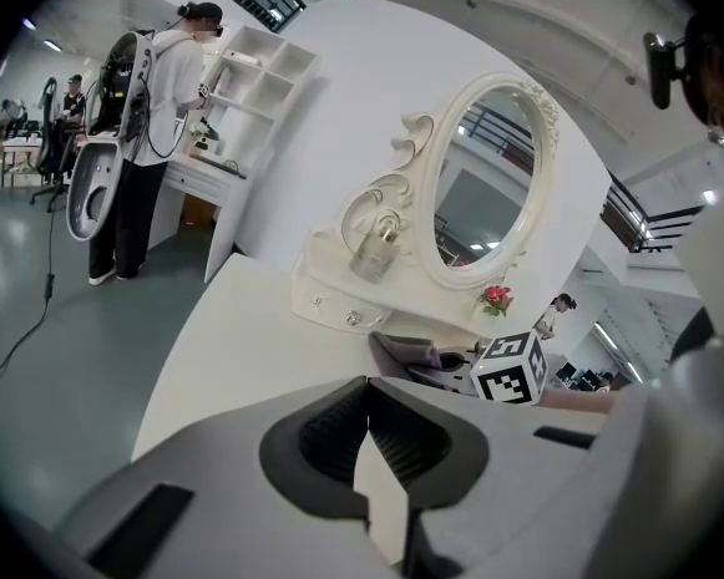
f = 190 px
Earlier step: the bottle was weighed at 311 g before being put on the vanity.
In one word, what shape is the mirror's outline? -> Oval
Range to the point @ (x=416, y=355) in mm? -> Around 276 mm
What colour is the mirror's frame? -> Cream white
what is distance between the spot at (x=486, y=390) and the spot at (x=409, y=158)
In mm, please. -> Around 393 mm
Is the spot at (x=197, y=225) farther from the camera than the spot at (x=530, y=232), or is it the other way around? -> The spot at (x=197, y=225)
i need the depth for the spot at (x=190, y=289)
In mm, please. -> Around 1064 mm
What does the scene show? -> A gripper is held over a white vanity table with an oval mirror, a bottle and some small flowers. A cube with black and white markers sits near a second gripper. Behind it is a large indoor workspace with people and a white desk with shelves.
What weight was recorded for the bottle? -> 311 g
